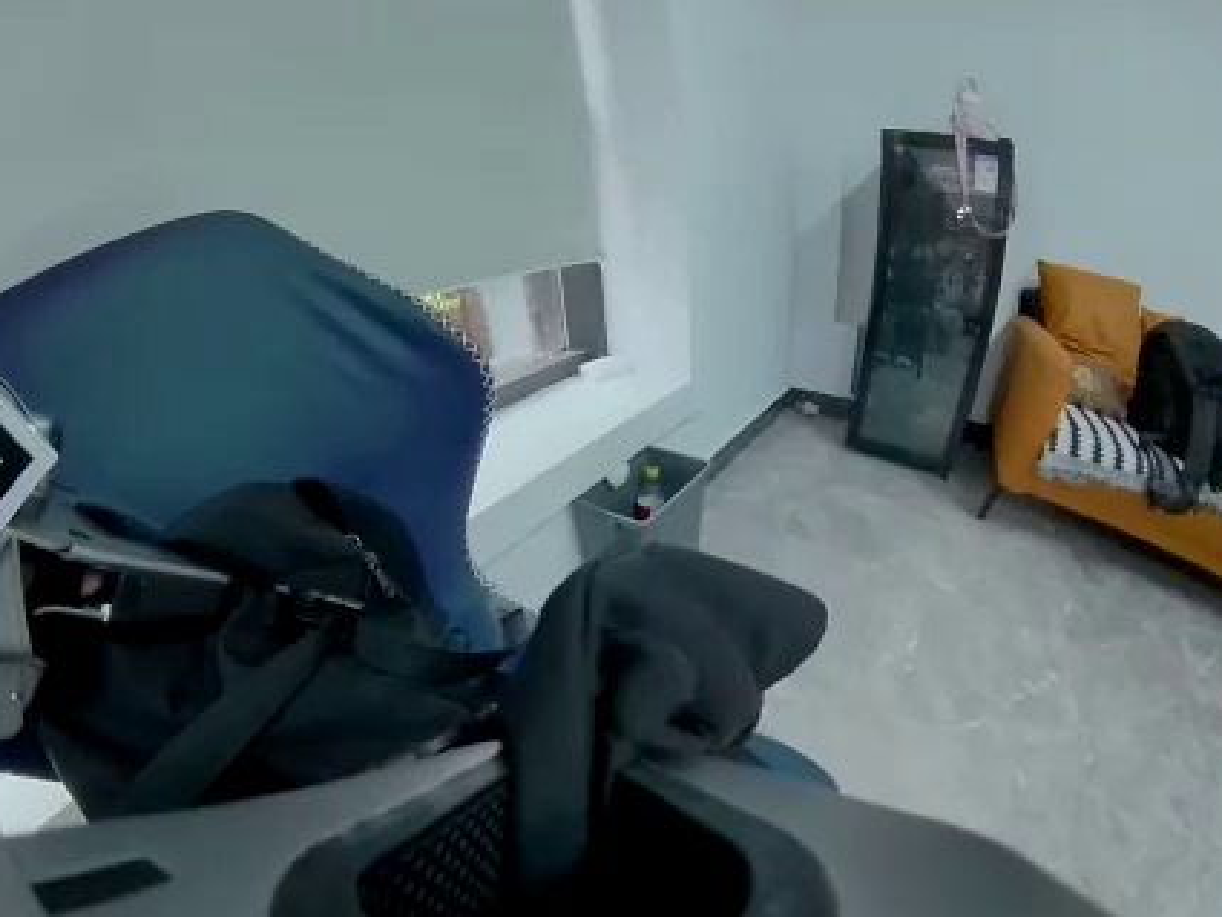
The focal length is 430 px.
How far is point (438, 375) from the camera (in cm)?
31.8
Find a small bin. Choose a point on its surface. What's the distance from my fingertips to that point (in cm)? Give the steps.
Where the fingertips would meet: at (543, 723), depth ≈ 10.7 cm
Small bin: at (677, 524), depth ≈ 83.8 cm
Forward = object depth - fingertip depth = 83.8 - 10.7 = 73.1 cm
Right of the fingertips ≈ 21.8 cm
Down from the fingertips ≈ -4.2 cm
Straight-line distance = sqrt(forward^2 + right^2 + down^2) = sqrt(73.1^2 + 21.8^2 + (-4.2)^2) = 76.4 cm
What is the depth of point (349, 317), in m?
0.29
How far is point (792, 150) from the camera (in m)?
1.09
